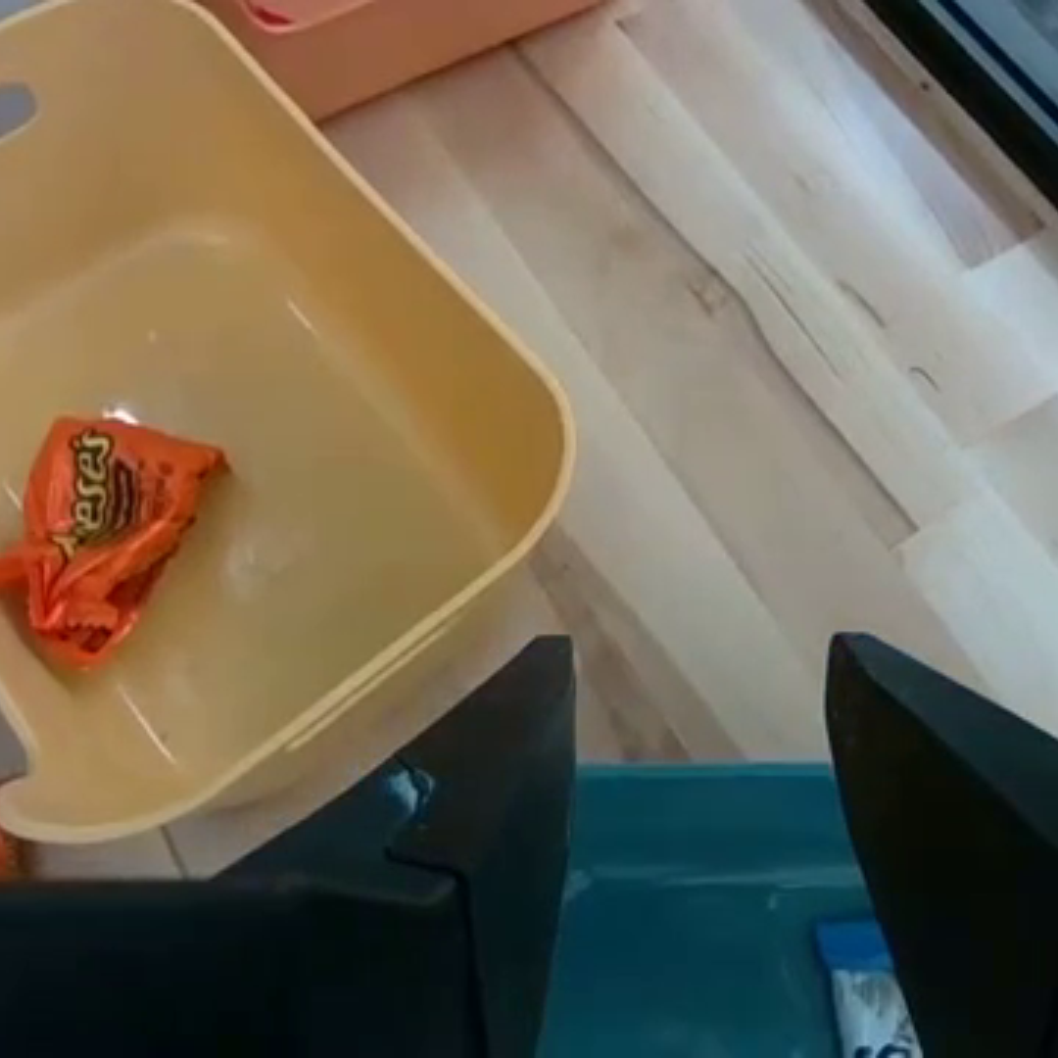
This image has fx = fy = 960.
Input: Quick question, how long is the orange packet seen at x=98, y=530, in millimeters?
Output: Roughly 64 mm.
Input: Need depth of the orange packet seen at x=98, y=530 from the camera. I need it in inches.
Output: Looks like 10.2 in.
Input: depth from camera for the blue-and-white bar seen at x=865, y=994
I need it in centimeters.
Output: Estimated at 24.1 cm.
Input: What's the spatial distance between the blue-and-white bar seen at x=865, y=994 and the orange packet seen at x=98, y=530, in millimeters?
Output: I'd say 237 mm.
